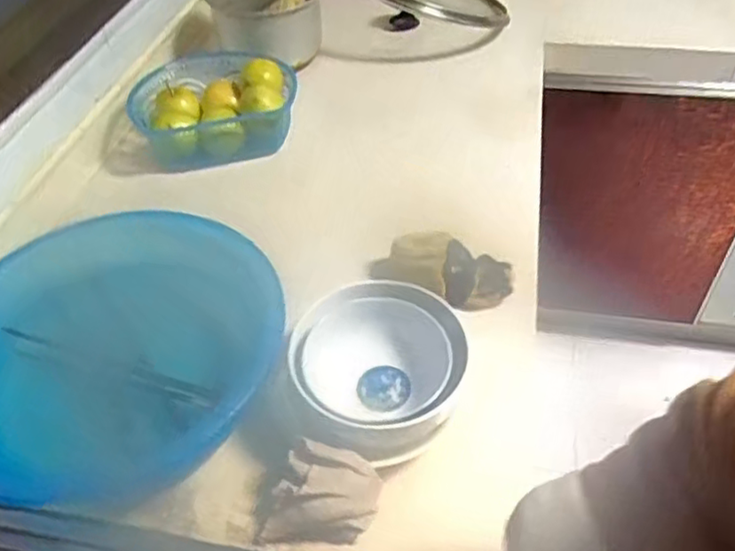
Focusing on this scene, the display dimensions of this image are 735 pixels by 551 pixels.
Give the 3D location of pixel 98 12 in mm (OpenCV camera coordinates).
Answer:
(-419, -408, 1014)

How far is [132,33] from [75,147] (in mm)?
218

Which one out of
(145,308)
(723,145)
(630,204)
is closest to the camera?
(145,308)

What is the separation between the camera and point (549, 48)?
105.9 cm

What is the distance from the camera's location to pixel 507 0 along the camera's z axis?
1.153 meters

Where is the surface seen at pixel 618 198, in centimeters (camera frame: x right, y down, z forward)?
(49.7, -15.2, 129.1)

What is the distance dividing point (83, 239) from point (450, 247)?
0.357m

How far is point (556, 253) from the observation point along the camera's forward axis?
1.457 m

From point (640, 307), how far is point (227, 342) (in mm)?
1189

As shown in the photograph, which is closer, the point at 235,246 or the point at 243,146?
the point at 235,246

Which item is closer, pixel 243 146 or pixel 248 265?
pixel 248 265

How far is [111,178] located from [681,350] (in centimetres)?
136.6

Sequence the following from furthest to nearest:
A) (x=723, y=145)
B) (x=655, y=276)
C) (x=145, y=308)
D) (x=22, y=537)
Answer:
1. (x=655, y=276)
2. (x=723, y=145)
3. (x=145, y=308)
4. (x=22, y=537)

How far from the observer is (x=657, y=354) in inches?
63.90

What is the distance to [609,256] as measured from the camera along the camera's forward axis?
141.5 centimetres

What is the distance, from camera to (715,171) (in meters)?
1.182

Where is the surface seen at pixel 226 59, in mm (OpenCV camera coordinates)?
(-202, -309, 936)

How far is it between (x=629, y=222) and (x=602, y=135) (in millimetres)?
211

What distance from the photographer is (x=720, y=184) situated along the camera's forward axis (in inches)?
47.32

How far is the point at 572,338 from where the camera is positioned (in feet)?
5.404

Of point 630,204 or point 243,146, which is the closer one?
point 243,146

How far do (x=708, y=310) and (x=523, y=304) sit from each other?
0.404 metres

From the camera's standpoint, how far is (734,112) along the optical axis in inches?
43.33
